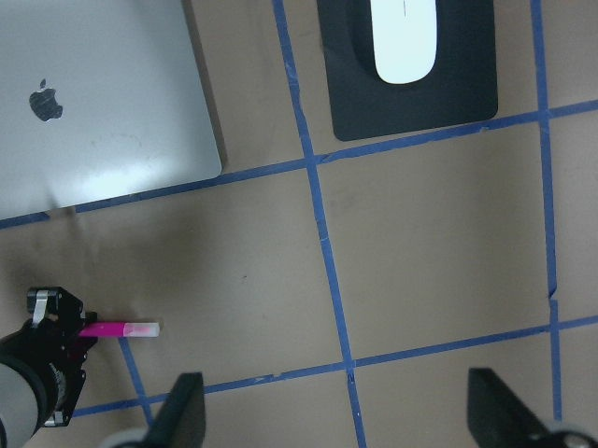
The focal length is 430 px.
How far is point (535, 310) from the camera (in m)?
0.489
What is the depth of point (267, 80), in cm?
42.2
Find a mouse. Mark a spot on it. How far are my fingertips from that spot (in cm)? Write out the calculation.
Where the fingertips would meet: pixel (333, 383), depth ≈ 16.0 cm
Mouse: pixel (404, 23), depth ≈ 39.2 cm
Forward = object depth - fingertip depth = 39.2 - 16.0 = 23.2 cm
Right of the fingertips ≈ 8.0 cm
Down from the fingertips ≈ -24.0 cm
Total distance = √(forward² + right² + down²) = √(23.2² + 8.0² + (-24.0)²) = 34.3 cm
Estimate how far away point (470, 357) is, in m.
0.503
